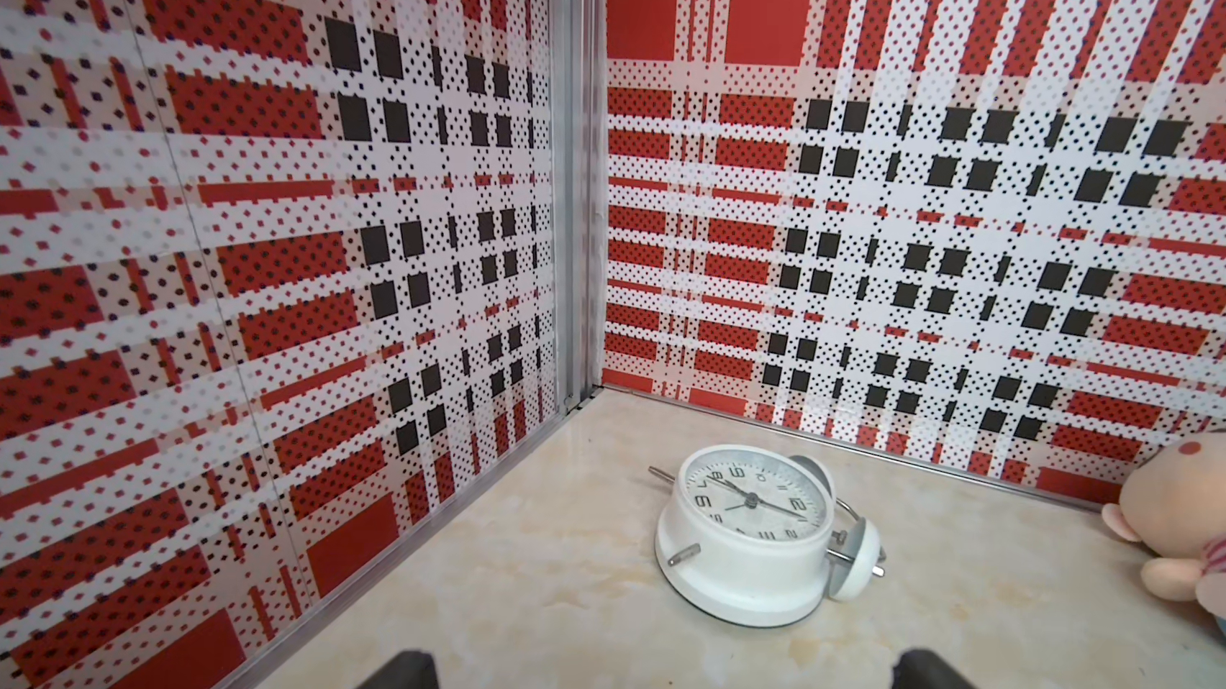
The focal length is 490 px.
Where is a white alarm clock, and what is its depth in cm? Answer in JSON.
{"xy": [755, 556], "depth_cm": 26.7}
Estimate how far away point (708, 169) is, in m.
0.47
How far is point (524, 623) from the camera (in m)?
0.28
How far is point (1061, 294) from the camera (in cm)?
41.8
